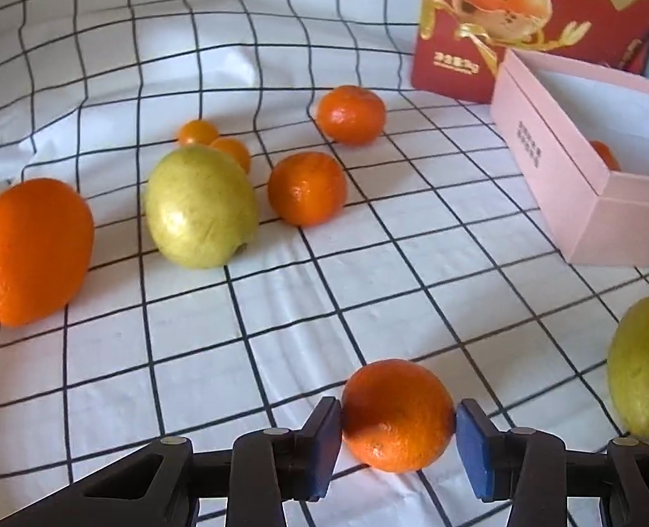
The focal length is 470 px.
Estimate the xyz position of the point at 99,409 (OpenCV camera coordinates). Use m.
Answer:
(-0.106, 0.064, 0.192)

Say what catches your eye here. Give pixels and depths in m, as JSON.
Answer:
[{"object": "small orange mandarin", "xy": [399, 415], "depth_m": 0.129}]

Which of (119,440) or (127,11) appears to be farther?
(127,11)

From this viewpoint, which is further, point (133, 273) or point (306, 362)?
point (133, 273)

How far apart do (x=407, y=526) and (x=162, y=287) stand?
6.73 inches

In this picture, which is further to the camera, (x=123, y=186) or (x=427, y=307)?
(x=123, y=186)

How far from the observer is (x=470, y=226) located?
0.280 meters

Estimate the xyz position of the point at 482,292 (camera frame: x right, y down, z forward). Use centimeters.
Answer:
(8.4, 1.5, 24.1)

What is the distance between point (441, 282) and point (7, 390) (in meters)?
0.239

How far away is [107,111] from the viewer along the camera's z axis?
0.313m

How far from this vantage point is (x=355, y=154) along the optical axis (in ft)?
1.110

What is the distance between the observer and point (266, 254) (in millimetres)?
262

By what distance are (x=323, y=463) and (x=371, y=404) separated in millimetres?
29

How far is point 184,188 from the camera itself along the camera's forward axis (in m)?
0.220

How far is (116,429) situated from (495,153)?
320 millimetres

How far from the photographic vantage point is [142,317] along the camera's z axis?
230 millimetres

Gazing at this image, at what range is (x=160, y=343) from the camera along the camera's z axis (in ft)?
0.719

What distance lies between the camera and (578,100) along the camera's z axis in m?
0.371
